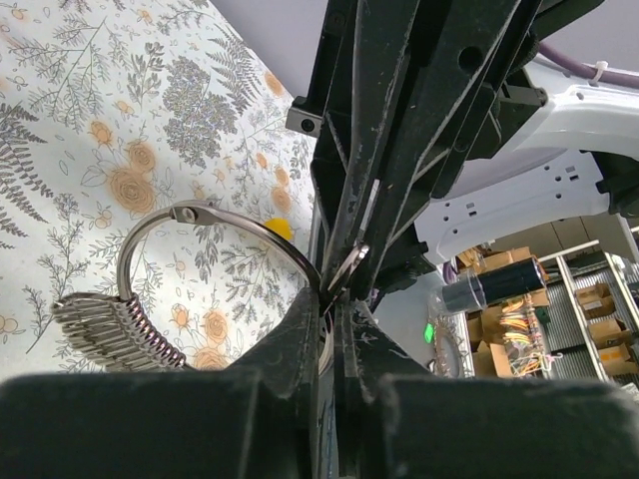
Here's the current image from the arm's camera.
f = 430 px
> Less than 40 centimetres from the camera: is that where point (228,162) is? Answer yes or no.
no
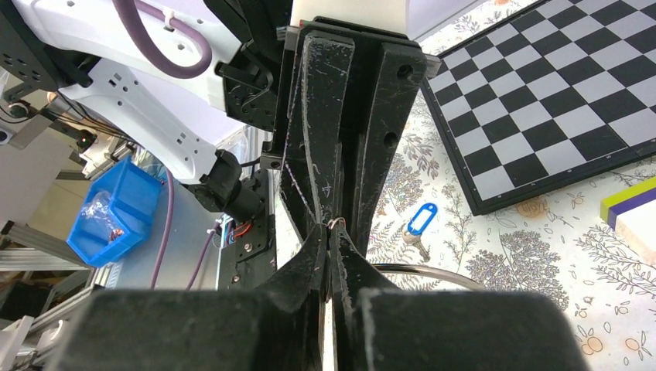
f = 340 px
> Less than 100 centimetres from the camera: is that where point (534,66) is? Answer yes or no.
yes
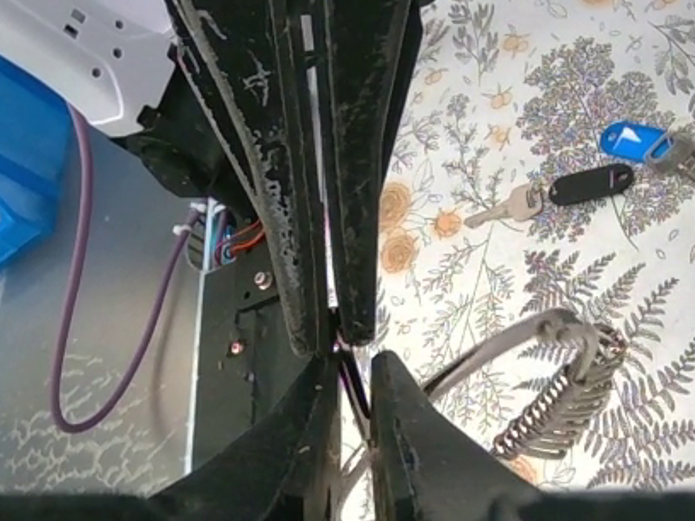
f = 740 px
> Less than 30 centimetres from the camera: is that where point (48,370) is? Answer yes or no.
no
